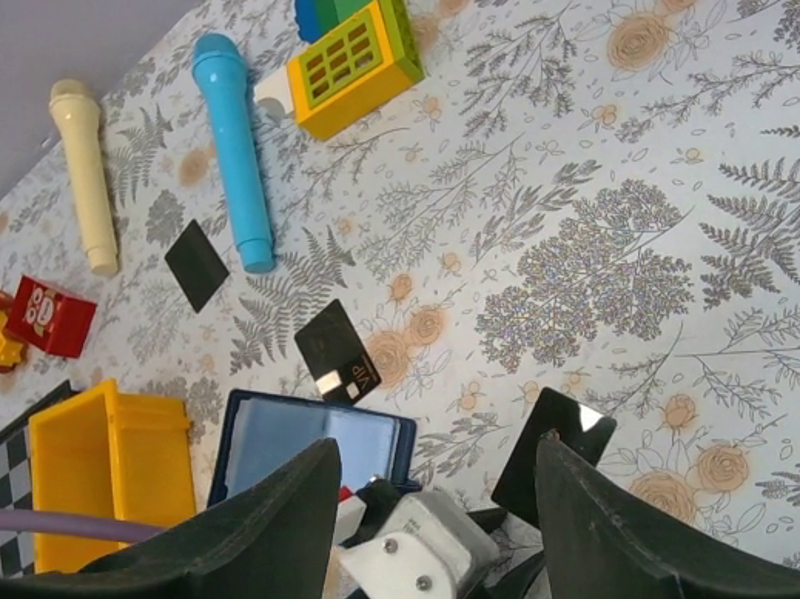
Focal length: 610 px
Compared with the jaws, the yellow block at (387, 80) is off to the left.
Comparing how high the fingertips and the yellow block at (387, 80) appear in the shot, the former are lower.
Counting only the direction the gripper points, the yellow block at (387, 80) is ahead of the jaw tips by 15.8 inches.
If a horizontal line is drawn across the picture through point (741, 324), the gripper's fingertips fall below it.
